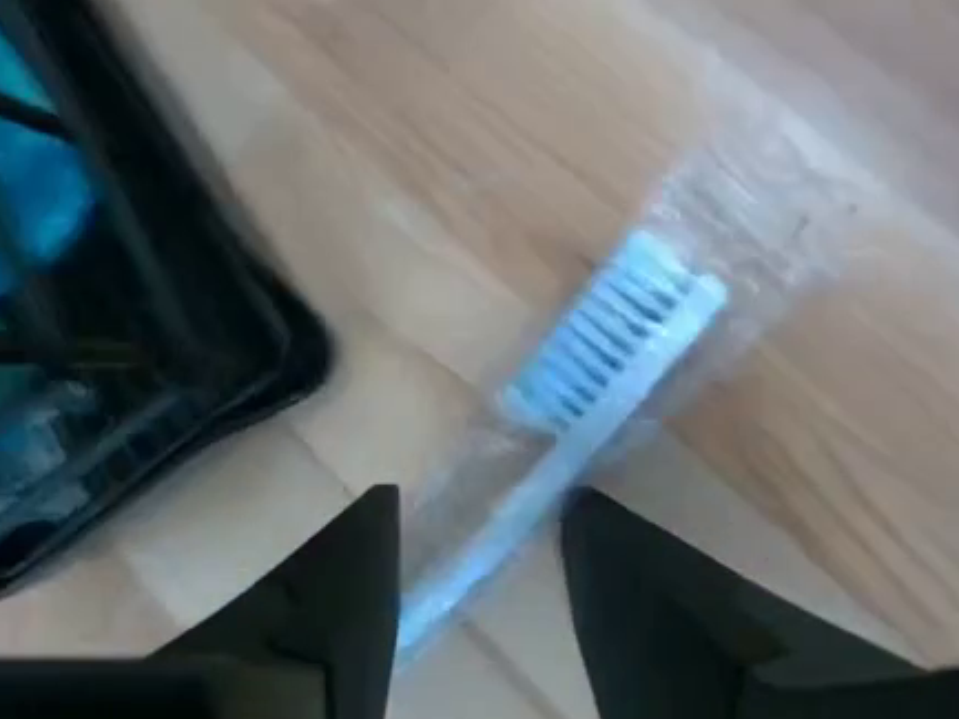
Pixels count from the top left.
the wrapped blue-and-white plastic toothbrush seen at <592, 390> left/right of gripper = right
